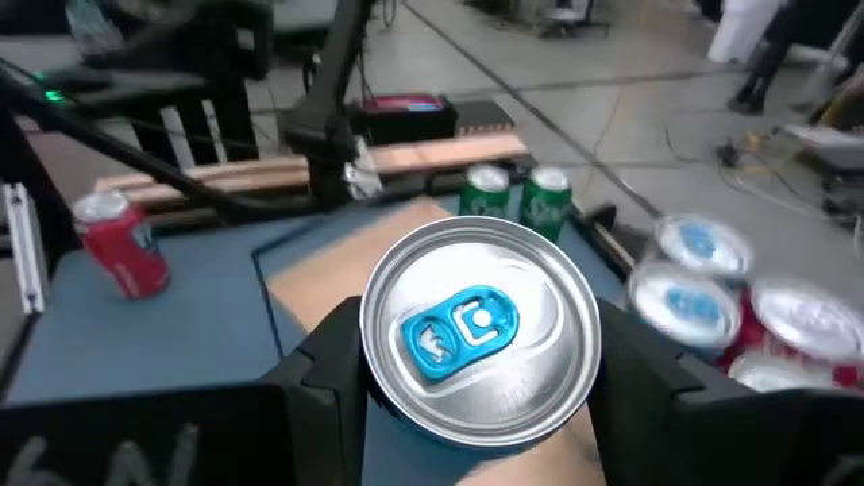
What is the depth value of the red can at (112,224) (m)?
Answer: 0.467 metres
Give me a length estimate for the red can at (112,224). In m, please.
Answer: 0.131 metres
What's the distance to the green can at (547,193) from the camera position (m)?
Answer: 0.573 metres
